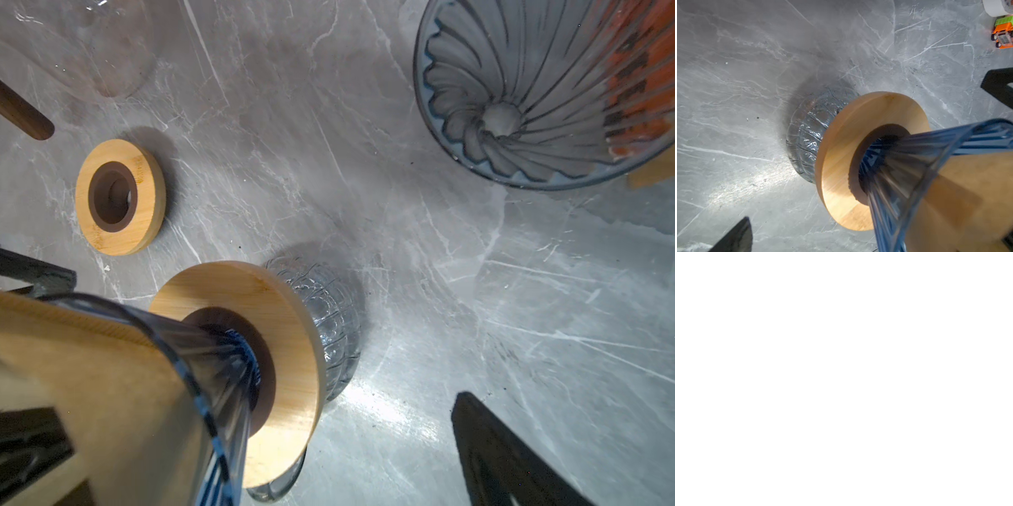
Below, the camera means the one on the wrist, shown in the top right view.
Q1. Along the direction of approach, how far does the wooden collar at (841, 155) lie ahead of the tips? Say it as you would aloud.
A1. Four centimetres.

